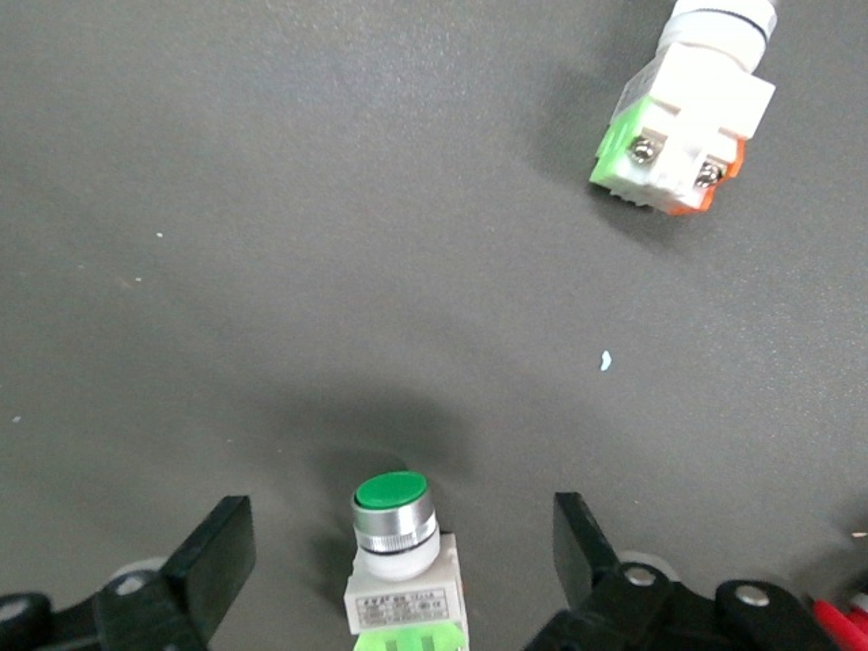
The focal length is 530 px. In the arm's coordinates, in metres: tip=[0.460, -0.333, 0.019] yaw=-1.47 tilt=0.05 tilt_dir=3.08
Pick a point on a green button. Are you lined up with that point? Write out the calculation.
Green button: pixel (393, 488)
Spot straight below the gripper: (405, 527)
Error right in the picture ≈ -0.004 m
Error up in the picture ≈ 0.009 m
Picture right, in the arm's axes = (cos(yaw), sin(yaw)) = (cos(-1.47), sin(-1.47)) = (0.101, -0.995)
Picture up, in the arm's axes = (-sin(yaw), cos(yaw)) = (0.995, 0.101)
Move = error right × picture right + error up × picture up = -0.004 × (0.101, -0.995) + 0.009 × (0.995, 0.101) = (0.009, 0.005) m
Target = tip + move = (0.460, -0.333) + (0.009, 0.005) = (0.469, -0.328) m
Length of the move = √(0.009² + 0.005²) = 0.010 m
Lined up (within 0.02 m)? 0.010 < 0.02, so yes
